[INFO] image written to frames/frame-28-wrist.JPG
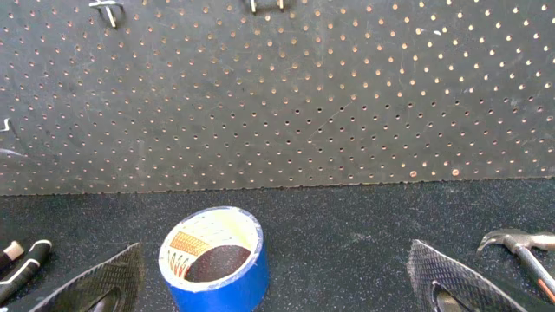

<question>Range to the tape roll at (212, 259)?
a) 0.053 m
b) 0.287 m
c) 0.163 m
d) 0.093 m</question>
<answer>b</answer>
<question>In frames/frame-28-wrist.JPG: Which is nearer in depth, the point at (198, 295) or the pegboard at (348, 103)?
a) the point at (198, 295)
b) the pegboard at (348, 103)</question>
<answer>a</answer>
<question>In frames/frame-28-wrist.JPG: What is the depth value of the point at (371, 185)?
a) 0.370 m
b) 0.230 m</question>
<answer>a</answer>
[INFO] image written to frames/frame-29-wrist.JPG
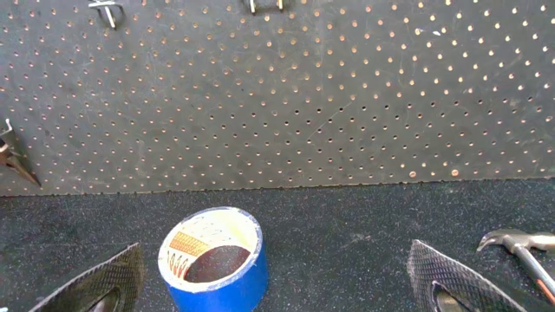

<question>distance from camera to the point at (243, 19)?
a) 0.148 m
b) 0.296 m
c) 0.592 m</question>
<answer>b</answer>
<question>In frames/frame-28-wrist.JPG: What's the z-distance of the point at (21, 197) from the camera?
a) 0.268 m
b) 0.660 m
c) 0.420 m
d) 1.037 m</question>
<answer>c</answer>
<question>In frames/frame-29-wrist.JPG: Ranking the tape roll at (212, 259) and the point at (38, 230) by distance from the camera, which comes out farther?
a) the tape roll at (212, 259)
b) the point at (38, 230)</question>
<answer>b</answer>
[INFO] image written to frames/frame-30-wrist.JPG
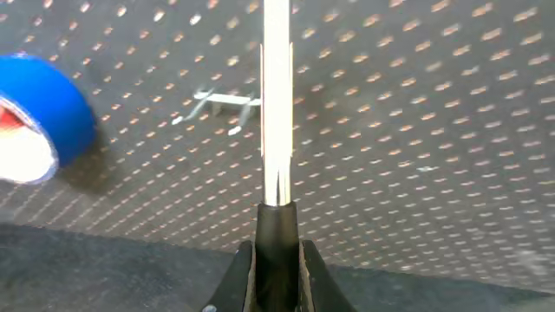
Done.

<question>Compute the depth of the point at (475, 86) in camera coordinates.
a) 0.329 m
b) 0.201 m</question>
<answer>b</answer>
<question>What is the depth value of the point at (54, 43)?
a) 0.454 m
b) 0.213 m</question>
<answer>b</answer>
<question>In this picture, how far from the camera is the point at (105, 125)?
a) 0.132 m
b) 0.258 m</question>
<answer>b</answer>
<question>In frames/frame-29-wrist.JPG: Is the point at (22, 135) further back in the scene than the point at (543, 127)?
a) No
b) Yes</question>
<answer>b</answer>
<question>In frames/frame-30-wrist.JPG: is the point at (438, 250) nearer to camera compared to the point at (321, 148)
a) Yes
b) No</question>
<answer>b</answer>
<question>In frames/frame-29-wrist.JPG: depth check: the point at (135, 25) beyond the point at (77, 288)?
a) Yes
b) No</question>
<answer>a</answer>
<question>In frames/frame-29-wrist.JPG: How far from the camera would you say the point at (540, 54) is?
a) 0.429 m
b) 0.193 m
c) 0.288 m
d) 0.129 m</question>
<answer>c</answer>
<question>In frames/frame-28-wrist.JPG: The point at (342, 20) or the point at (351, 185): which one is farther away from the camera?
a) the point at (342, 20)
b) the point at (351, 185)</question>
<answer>b</answer>
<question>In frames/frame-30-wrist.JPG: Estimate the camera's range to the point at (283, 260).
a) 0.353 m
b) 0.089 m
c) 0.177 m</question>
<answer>b</answer>
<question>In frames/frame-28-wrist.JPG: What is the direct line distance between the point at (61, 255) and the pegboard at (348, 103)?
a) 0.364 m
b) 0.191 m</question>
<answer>a</answer>
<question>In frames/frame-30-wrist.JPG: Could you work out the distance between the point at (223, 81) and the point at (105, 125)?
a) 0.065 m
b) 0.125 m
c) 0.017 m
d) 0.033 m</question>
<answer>b</answer>
